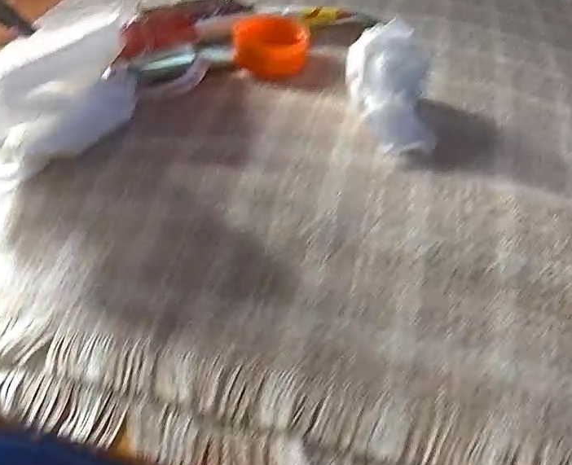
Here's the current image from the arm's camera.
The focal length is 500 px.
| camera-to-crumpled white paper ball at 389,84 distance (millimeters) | 238 |
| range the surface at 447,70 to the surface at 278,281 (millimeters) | 199 |
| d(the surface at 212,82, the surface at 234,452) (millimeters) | 234 |
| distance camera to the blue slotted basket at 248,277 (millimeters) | Not found. |
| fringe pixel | 390,439 |
